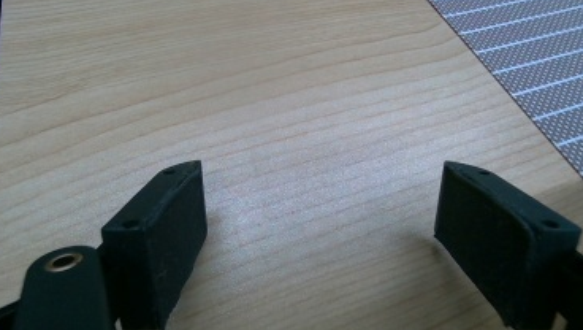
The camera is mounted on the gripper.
Operator: Distance of point [91, 27] from the lens?
A) 32.4 cm
B) 21.9 cm
C) 10.0 cm
D) 14.8 cm
Robot: D
Operator: How far back from the lens is point [295, 214]?
A) 2.5 cm
B) 1.2 cm
C) 5.3 cm
D) 11.0 cm
Robot: D
Operator: nearer the camera? point [102, 175] or point [198, 226]
A) point [198, 226]
B) point [102, 175]
Robot: A
Operator: Estimate depth: point [373, 122].
A) 13.0 cm
B) 8.0 cm
Robot: A
Operator: Which object lies further away from the lens, point [205, 262] or point [539, 43]?
A) point [539, 43]
B) point [205, 262]
Robot: A
Operator: Distance between point [102, 175] and point [198, 226] please
A) 2.6 cm
B) 8.6 cm
C) 4.7 cm
D) 15.5 cm
Robot: C
Operator: how far point [91, 27] from point [295, 214]
A) 20.7 cm
B) 12.2 cm
Robot: B
